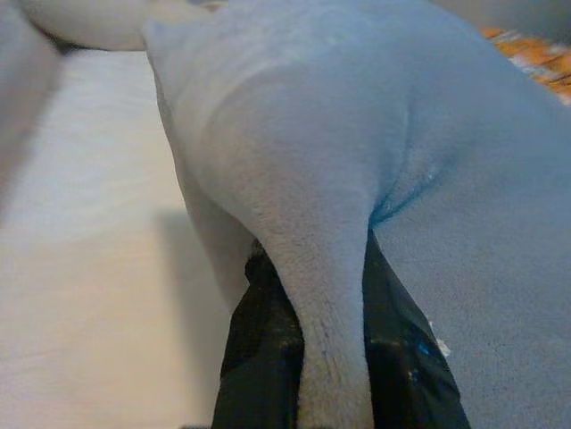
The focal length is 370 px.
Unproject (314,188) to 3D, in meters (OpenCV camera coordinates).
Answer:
(0.005, -0.005, 0.066)

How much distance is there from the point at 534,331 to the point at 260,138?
0.078m

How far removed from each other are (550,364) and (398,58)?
0.281ft

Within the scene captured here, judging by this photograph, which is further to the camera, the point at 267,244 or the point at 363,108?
the point at 363,108

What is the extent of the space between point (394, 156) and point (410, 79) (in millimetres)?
30

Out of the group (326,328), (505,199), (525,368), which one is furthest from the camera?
(505,199)

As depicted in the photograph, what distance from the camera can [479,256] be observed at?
0.099 m

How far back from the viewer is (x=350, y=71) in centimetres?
9.2

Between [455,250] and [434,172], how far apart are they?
2.4cm

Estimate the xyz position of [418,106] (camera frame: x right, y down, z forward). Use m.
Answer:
(0.038, -0.032, 0.106)

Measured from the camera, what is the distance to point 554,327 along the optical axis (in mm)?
90

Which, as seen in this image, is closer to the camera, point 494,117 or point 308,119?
point 308,119

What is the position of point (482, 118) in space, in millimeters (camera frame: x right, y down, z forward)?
(61, -31, 115)

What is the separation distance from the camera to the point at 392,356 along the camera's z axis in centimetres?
5.6

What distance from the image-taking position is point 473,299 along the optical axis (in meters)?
0.092

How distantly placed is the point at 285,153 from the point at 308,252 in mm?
20

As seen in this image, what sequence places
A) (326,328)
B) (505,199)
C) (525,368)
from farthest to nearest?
(505,199)
(525,368)
(326,328)

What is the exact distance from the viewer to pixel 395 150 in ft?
0.298

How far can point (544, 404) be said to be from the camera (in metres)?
0.077

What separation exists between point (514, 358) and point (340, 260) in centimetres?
5.3

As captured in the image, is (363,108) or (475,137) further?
(475,137)

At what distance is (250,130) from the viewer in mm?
74

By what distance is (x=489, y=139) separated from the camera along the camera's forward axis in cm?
11.5
